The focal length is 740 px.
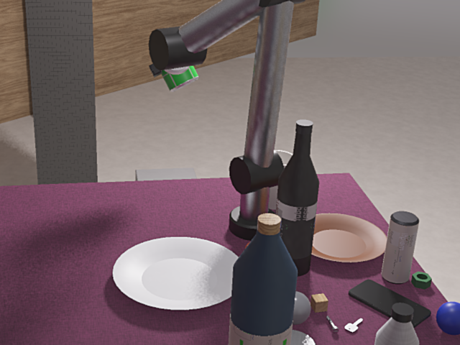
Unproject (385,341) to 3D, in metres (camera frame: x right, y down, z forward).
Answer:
(0.219, 0.238, 1.045)

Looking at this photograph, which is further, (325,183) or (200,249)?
(325,183)

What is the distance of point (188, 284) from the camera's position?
1371mm

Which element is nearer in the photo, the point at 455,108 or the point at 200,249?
the point at 200,249

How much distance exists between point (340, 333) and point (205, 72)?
439.5 centimetres

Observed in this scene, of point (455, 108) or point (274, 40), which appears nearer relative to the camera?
point (274, 40)

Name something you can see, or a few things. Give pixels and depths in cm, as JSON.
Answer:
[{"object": "phone", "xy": [385, 300], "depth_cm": 134.6}, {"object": "bottle", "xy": [263, 289], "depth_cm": 96.7}]

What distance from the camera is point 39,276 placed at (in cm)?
137.8

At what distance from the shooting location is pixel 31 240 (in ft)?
4.896

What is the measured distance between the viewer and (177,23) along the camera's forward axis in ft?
17.377

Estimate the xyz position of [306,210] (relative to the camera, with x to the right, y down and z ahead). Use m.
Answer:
(0.140, 0.070, 1.360)

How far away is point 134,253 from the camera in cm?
143.4

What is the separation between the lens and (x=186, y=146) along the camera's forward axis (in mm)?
4263

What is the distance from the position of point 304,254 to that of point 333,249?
4.98 inches

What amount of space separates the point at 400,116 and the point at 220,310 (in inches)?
149.40

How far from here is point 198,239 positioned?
1.484 metres

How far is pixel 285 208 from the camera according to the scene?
136.3cm

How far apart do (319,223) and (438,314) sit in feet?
1.264
